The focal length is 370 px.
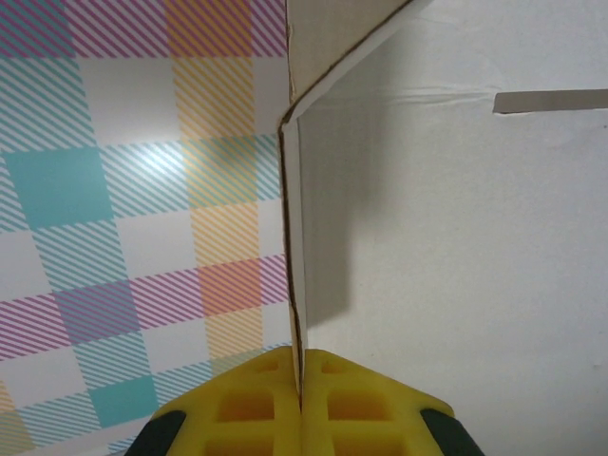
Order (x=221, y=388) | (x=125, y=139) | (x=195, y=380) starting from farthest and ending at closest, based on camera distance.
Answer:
(x=195, y=380) → (x=125, y=139) → (x=221, y=388)

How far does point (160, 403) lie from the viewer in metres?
0.594

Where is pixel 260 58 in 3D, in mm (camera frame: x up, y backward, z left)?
(192, -417, 42)

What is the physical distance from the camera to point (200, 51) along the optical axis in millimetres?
394

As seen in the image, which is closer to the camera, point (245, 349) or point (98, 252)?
point (98, 252)

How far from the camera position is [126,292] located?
487mm

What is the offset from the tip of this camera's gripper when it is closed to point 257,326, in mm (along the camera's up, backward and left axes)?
(-118, -495, 65)

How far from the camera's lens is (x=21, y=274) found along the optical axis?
0.432 m

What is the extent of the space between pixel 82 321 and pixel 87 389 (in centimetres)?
12.6

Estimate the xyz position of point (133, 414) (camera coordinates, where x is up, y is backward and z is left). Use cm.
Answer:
(-29.4, -58.6, 26.2)

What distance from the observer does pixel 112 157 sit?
1.346ft

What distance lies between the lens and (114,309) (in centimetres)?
49.2

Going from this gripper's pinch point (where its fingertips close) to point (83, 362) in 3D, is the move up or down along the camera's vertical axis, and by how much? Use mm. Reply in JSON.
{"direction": "down", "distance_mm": 150}

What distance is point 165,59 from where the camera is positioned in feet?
1.269

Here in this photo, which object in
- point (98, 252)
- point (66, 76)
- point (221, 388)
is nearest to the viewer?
point (221, 388)

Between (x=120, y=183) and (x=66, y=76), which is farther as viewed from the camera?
(x=120, y=183)

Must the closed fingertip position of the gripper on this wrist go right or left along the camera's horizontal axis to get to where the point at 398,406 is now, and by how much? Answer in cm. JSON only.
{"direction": "right", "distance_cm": 1.7}

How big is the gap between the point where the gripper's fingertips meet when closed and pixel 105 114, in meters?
0.393

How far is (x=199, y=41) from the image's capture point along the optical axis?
390 mm

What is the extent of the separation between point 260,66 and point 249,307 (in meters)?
0.336

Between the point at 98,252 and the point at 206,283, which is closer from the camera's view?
the point at 98,252

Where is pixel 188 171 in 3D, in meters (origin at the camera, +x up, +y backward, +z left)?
(0.069, -0.445, 0.131)

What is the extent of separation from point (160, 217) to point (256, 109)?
176 mm

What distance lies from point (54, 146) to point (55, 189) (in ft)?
0.157

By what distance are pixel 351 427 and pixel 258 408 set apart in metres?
0.020

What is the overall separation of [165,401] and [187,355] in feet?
0.326

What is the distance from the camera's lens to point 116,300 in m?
0.487
